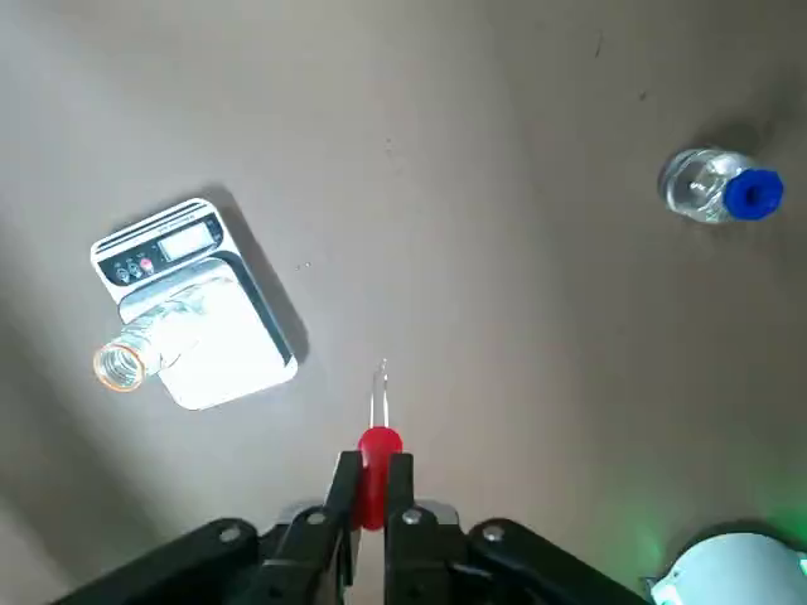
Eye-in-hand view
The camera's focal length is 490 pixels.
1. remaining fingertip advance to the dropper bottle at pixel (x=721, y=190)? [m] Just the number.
0.214
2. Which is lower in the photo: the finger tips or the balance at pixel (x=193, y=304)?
the finger tips
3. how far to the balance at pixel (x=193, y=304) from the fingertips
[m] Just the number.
0.378
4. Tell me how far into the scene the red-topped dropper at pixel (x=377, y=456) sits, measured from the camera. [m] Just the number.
0.155
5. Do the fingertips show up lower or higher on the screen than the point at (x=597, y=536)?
higher
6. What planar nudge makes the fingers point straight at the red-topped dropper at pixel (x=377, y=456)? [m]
left 0.000, then up 0.006
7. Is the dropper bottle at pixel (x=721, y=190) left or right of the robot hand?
right
